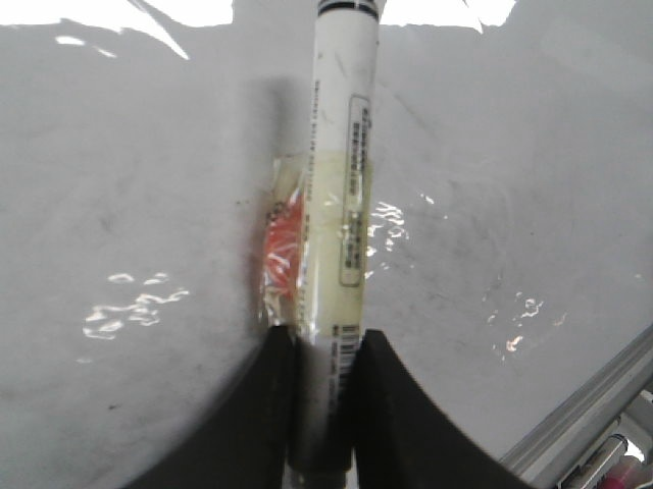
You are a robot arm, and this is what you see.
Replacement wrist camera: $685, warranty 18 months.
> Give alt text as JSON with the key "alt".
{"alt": "A white pen-like tube with dark printing in front of a clear and red packet on a shiny grey surface"}
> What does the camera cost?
$685
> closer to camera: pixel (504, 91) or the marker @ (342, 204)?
The marker @ (342, 204).
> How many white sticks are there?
Just one
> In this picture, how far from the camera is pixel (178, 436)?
11 cm.
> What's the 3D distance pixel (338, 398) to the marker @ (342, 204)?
4 cm.
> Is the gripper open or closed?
It appears closed around something slim.
